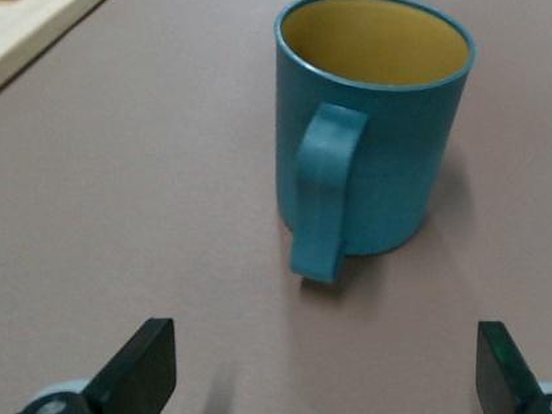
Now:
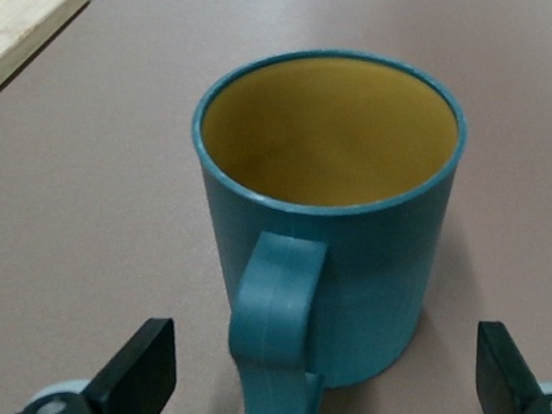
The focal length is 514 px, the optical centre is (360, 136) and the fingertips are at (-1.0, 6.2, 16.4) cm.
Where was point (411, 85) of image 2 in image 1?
[436, 25]
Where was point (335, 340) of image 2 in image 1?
[361, 205]
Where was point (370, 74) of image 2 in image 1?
[404, 15]
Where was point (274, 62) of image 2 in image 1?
out of view
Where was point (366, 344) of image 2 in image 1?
[383, 217]
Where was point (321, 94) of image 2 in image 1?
[364, 27]
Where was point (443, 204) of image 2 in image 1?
[454, 105]
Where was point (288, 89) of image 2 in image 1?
[341, 20]
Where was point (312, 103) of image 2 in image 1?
[357, 33]
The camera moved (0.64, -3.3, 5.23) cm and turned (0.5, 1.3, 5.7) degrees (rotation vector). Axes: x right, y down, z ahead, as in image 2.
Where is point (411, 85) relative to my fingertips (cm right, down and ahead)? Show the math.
Match in image 1: (436, 25)
Lens distortion: small
Corrected for the turn = (436, 25) rotated by (-0.5, -1.3, -5.7) degrees = (413, 24)
Disparity in y = 24 − 85 = -61 px
Pixels from centre = 24 − 136 = -112 px
Depth = (focal length × move down − pixels from centre × move ahead) ÷ disparity = (514 × (-3.3) − (-112) × 5.23) ÷ (-61) = (-1696.2 − (-585.76)) ÷ (-61) = -1110.44 ÷ (-61) = 18.2 cm
Right of the camera = (x − centre x) × depth ÷ focal length = (411 − 360) × 18.2 ÷ 514 = 1.8 cm
Down from the camera = (y − centre y) × depth ÷ focal length = (85 − 136) × 18.2 ÷ 514 = -1.8 cm
Offset = (right, down, depth) − fingertips = (1.8, -1.8, 18.2) − (-1.0, 6.2, 16.4) = (2.8, -8.0, 1.8) cm
Between the fingers? no
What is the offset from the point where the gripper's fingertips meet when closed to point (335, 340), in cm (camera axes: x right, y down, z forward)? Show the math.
Match in image 1: (361, 205)
Lens distortion: small
Corrected for the turn = (361, 205) rotated by (-0.5, -1.3, -5.7) degrees = (356, 210)
Disparity in y = 210 − 340 = -130 px
Pixels from centre = 210 − 136 = 74 px
Depth = (focal length × move down − pixels from centre × move ahead) ÷ disparity = (514 × (-3.3) − 74 × 5.23) ÷ (-130) = (-1696.2 − 387.02) ÷ (-130) = -2083.22 ÷ (-130) = 16.0 cm
Right of the camera = (x − centre x) × depth ÷ focal length = (335 − 360) × 16.0 ÷ 514 = -0.8 cm
Down from the camera = (y − centre y) × depth ÷ focal length = (340 − 136) × 16.0 ÷ 514 = 6.4 cm
Offset = (right, down, depth) − fingertips = (-0.8, 6.4, 16.0) − (-1.0, 6.2, 16.4) = (0.2, 0.2, -0.4) cm
Between the fingers? yes
